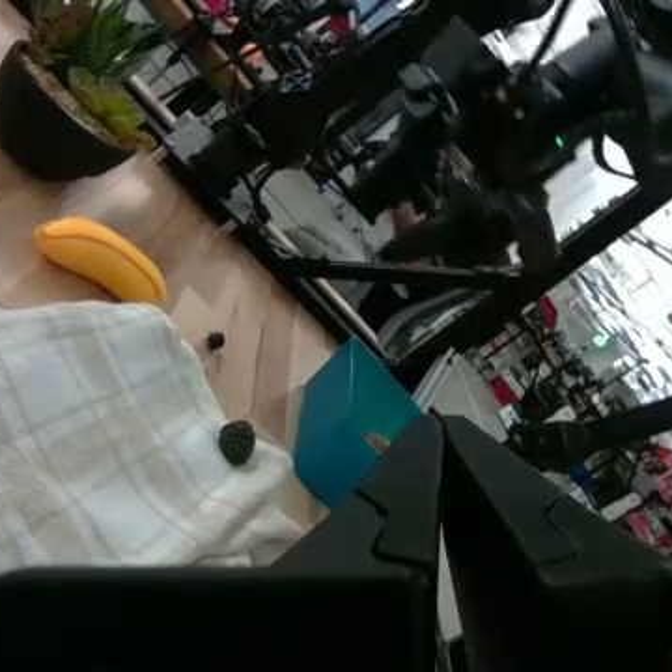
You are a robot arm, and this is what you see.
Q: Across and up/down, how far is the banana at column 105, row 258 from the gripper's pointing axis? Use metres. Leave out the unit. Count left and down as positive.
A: +0.204, +0.029
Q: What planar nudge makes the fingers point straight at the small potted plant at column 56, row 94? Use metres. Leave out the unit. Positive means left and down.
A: +0.246, -0.075
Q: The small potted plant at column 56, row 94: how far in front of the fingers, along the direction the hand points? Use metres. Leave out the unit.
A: 0.355
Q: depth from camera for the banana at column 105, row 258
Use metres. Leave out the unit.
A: 0.403
